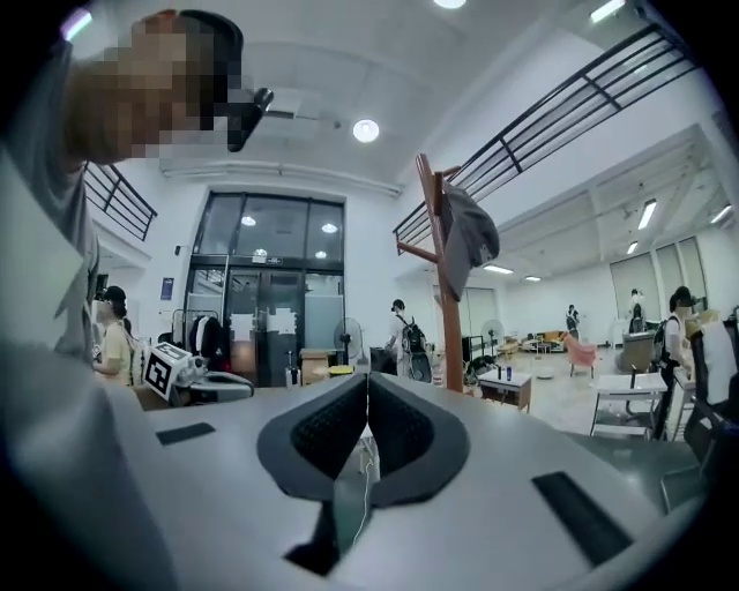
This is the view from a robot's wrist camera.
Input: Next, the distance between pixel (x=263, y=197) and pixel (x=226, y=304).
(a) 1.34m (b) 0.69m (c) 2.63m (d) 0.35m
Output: c
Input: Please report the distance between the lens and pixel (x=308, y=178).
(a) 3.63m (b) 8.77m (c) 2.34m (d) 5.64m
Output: a
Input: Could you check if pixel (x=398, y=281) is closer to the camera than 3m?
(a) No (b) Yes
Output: a
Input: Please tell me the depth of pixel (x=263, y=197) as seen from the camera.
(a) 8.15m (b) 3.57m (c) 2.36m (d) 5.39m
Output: b
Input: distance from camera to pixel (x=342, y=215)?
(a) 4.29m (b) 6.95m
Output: a
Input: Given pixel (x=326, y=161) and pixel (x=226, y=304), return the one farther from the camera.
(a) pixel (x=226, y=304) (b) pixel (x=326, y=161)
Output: b
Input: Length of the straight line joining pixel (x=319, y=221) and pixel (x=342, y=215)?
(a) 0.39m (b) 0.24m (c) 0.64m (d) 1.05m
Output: c
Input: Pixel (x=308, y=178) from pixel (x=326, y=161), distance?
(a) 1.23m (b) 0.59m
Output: b
